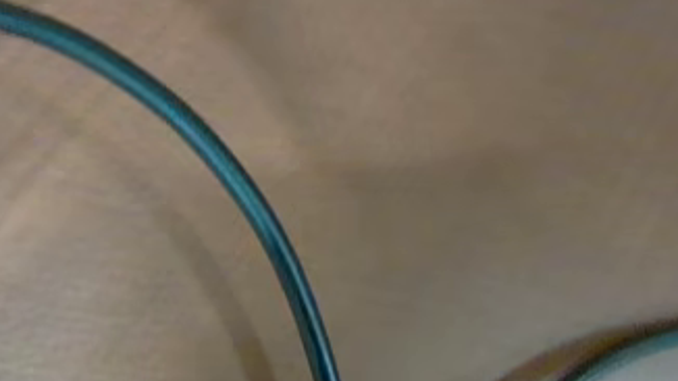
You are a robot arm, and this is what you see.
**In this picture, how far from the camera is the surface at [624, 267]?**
11.9 cm

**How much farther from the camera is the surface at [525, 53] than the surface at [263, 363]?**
2.2 cm

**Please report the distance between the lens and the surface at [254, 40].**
11.7 cm

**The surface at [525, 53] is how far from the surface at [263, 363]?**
7.2 cm

